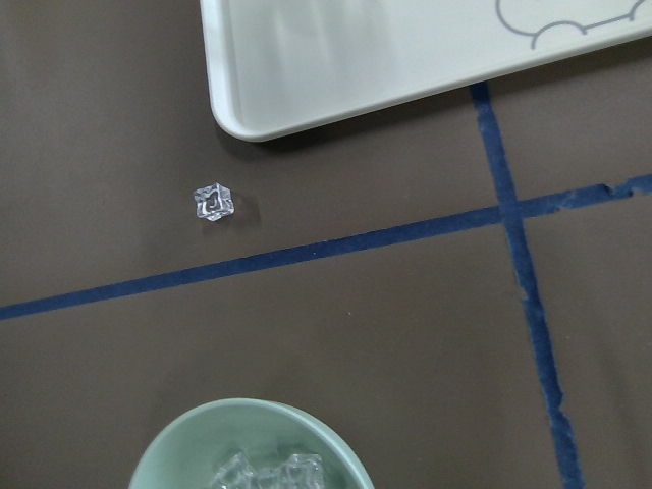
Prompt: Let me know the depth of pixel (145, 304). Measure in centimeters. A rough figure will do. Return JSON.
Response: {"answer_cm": 32}

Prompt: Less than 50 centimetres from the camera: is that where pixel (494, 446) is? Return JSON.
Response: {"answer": true}

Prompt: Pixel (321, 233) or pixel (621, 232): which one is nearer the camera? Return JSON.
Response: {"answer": "pixel (621, 232)"}

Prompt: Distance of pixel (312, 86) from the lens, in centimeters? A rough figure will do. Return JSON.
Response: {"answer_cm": 30}

